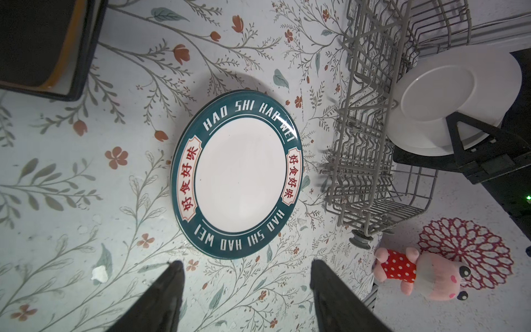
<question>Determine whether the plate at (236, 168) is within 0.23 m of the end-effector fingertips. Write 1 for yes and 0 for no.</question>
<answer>1</answer>
